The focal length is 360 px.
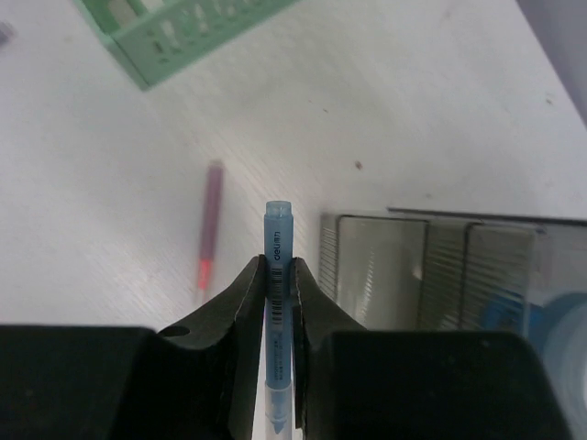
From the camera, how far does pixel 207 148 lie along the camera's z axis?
299mm

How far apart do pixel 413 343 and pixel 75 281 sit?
0.321m

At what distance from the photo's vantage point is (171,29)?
226 millimetres

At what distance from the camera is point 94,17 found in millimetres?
254

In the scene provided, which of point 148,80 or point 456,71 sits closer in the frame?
point 148,80

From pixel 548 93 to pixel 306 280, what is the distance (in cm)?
36.9

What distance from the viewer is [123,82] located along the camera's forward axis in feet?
0.936

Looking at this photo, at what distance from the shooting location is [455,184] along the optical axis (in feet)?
1.107

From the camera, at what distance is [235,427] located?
3.11 inches

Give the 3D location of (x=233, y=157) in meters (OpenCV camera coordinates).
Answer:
(-0.051, -0.058, 0.303)

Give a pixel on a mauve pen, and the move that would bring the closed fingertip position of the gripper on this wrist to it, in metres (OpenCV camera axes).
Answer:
(211,220), offset (-0.063, -0.021, 0.153)

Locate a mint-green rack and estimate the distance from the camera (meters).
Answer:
(174,27), 0.226 meters

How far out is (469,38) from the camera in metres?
0.330

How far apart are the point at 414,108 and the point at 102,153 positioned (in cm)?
27.1

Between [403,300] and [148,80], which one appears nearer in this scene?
[148,80]

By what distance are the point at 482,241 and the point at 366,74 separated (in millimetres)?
181

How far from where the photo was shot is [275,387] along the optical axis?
0.161 metres

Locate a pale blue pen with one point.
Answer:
(277, 228)

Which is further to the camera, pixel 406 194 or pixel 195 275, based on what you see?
pixel 406 194

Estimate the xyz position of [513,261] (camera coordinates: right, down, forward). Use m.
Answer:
(0.120, 0.020, 0.194)
